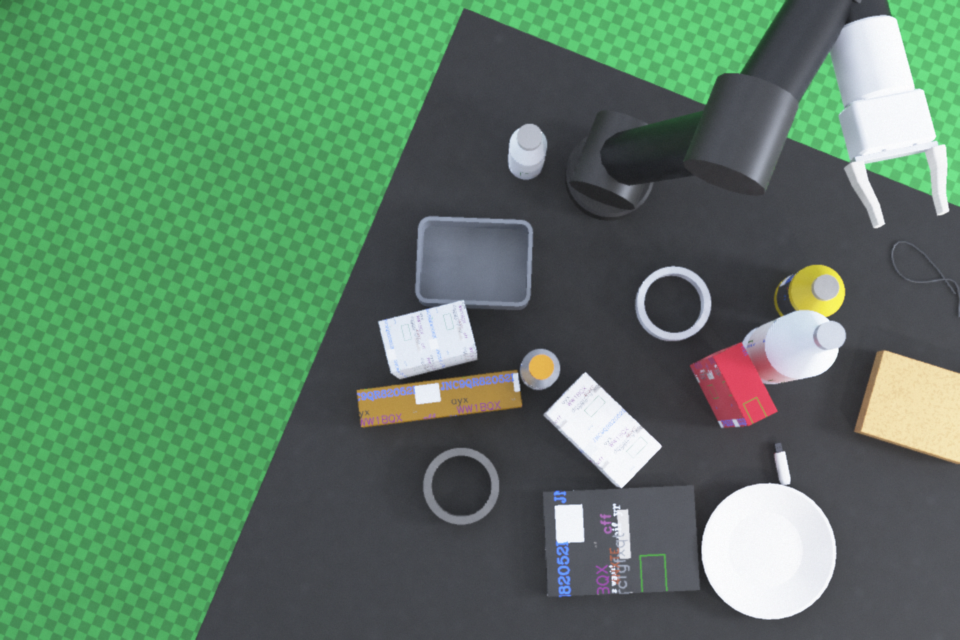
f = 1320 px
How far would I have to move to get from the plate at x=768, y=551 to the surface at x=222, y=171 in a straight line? 1.32 metres
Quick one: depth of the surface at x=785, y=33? 1.32 metres
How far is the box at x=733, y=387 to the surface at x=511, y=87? 0.50 metres
